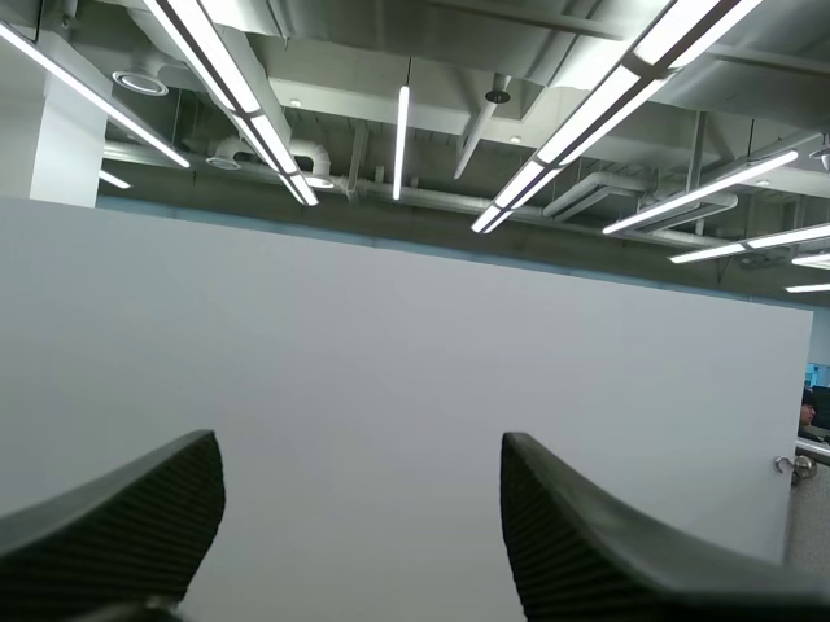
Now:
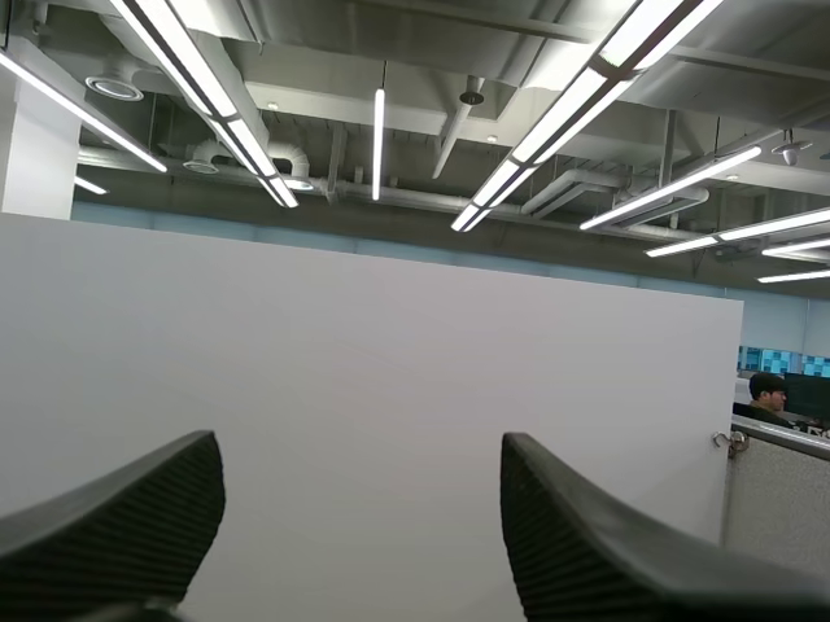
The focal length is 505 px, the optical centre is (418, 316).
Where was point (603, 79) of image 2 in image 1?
[636, 78]
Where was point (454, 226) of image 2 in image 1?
[474, 227]
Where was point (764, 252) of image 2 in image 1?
[793, 260]
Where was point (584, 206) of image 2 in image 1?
[607, 210]
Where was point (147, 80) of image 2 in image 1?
[172, 76]
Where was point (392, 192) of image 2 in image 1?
[412, 192]
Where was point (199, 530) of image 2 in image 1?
on the gripper
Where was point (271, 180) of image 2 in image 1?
[292, 177]
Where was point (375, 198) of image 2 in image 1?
[395, 198]
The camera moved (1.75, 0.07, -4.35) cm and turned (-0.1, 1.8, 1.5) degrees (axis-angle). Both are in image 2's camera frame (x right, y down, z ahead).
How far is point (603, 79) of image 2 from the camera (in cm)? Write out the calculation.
In image 1: (636, 78)
Lens distortion: small
Without the rotation = (636, 78) rotated by (0.1, -1.8, -1.5) degrees = (611, 75)
Parallax in x = 611 - 603 = 8 px, too small to triangulate
Depth: about 195.0 cm
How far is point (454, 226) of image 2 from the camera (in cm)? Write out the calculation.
In image 1: (474, 227)
Lens distortion: small
Without the rotation = (474, 227) rotated by (0.1, -1.8, -1.5) degrees = (456, 225)
Parallax in x = 456 - 454 = 2 px, too small to triangulate
Depth: about 480.3 cm
